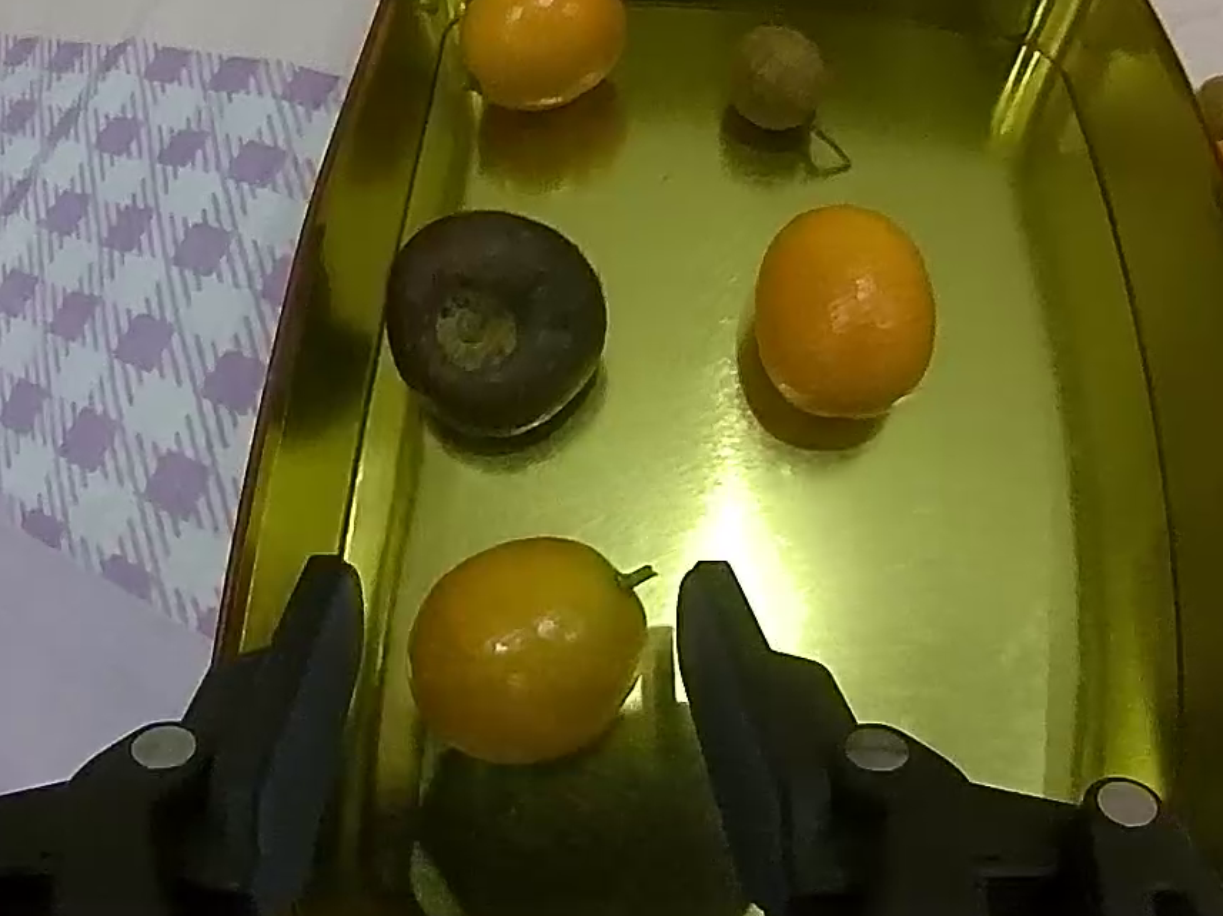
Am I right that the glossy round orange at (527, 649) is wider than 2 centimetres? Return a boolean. true
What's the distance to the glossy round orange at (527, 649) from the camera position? Roughly 12.5 centimetres from the viewpoint.
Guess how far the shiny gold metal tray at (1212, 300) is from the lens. About 13.6 centimetres from the camera.
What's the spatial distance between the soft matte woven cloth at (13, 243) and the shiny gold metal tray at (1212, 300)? It comes to 29.0 centimetres.
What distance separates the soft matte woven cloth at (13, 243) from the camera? Around 21.4 centimetres.
